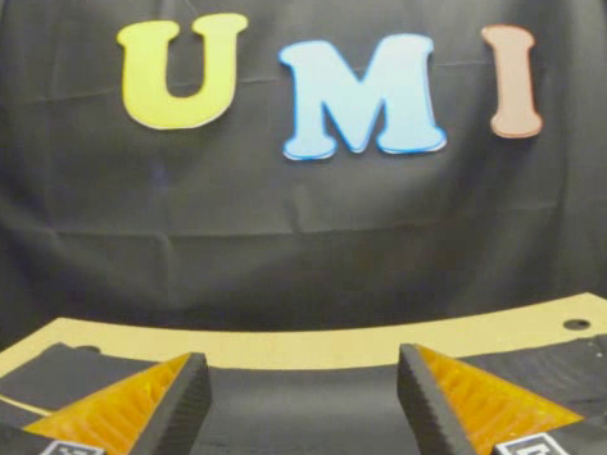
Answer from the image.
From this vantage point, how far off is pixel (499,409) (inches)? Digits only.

4.0

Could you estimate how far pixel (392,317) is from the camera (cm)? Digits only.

56.7

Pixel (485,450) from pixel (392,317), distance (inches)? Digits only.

19.5

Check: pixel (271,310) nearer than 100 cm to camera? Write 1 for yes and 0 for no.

1

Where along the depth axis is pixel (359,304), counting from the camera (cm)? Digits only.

56.5

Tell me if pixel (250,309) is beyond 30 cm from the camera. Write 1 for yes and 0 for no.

1

